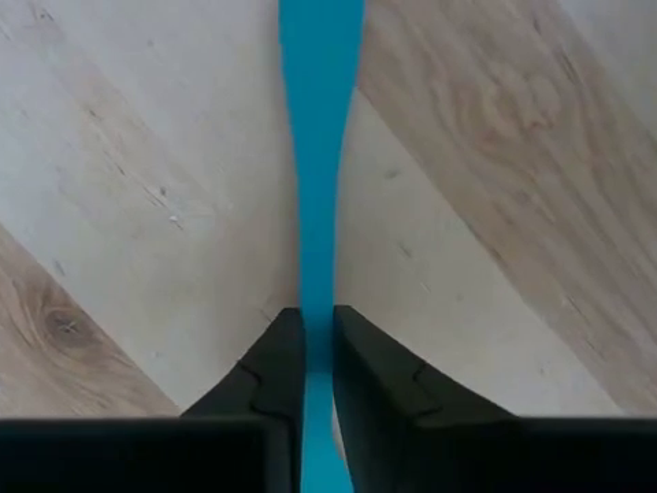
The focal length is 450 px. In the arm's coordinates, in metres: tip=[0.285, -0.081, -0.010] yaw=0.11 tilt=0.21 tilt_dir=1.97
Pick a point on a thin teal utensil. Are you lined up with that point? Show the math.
Thin teal utensil: pixel (319, 165)
Spot straight below the gripper: (321, 322)
Gap right in the picture ≈ -0.001 m
Gap up in the picture ≈ 0.039 m
Picture right, in the arm's axes = (cos(yaw), sin(yaw)) = (cos(0.11), sin(0.11)) = (0.994, 0.110)
Picture up, in the arm's axes = (-sin(yaw), cos(yaw)) = (-0.110, 0.994)
Move = gap right × picture right + gap up × picture up = -0.001 × (0.994, 0.110) + 0.039 × (-0.110, 0.994) = (-0.005, 0.039) m
New position = tip + move = (0.285, -0.081) + (-0.005, 0.039) = (0.280, -0.042) m
Distance to move = √((-0.005)² + 0.039²) = 0.039 m
Lined up (within 0.02 m)? 0.039 ≥ 0.02, so no
